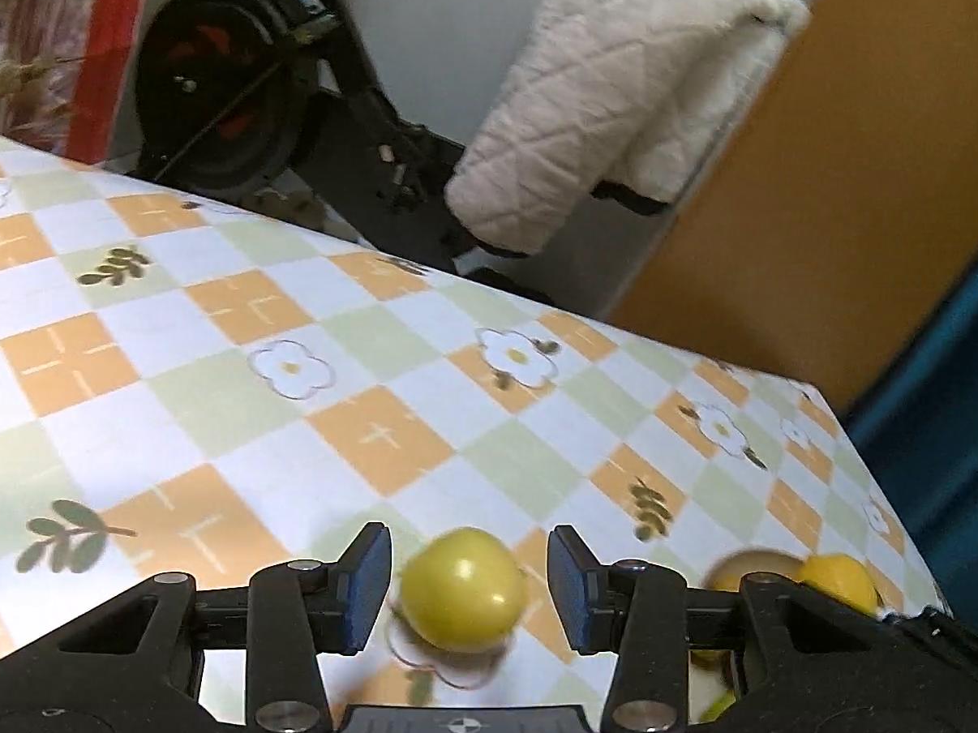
Input: Grasp planning: width of the big lemon at (464, 588) in inches? Leave out the unit.
Output: 1.8
Input: How far are the exercise bike at (234, 105) and the white quilted jacket at (649, 46) from each other in inches? Leave out the unit.
Output: 30.7
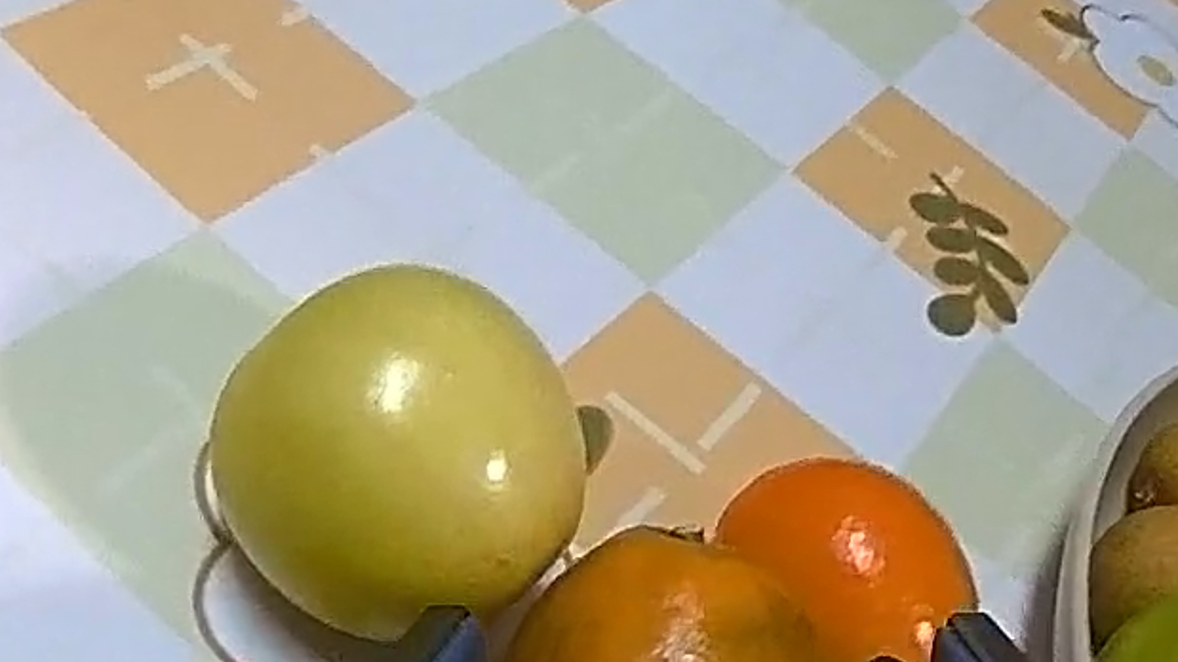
Input: Grasp planning: width of the green apple at (394, 442) in inches? Leave out the unit.
Output: 1.8
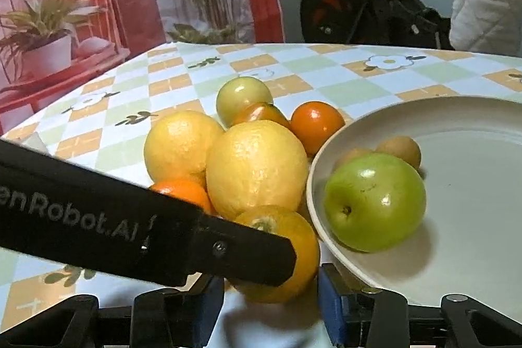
Input: Grasp planning: width of the green fruit at (376, 195) in inches? Leave out the unit.
Output: 1.9
